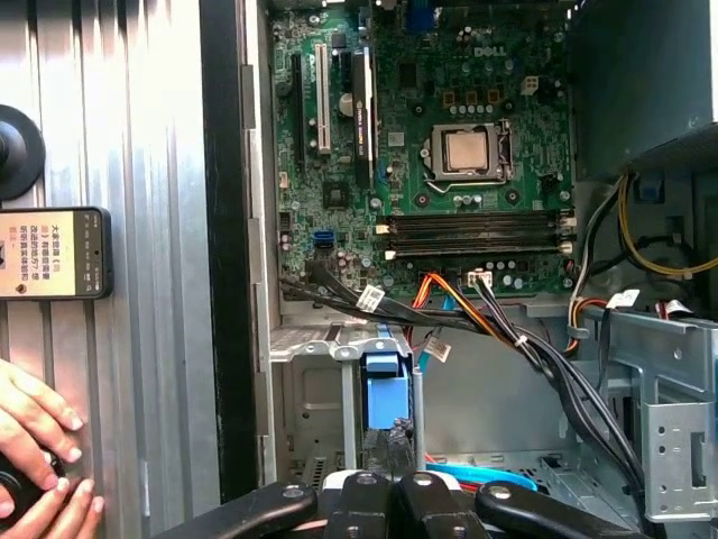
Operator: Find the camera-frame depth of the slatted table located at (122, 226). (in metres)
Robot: approx. 0.388 metres
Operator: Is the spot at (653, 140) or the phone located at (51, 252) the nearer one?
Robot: the spot at (653, 140)
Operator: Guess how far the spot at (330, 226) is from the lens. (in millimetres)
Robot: approx. 369 millimetres
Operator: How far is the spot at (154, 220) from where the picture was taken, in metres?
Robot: approx. 0.388 metres
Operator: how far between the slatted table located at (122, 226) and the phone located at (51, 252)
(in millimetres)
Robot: approx. 62 millimetres
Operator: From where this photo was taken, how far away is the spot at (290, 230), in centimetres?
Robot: approx. 36.2 centimetres
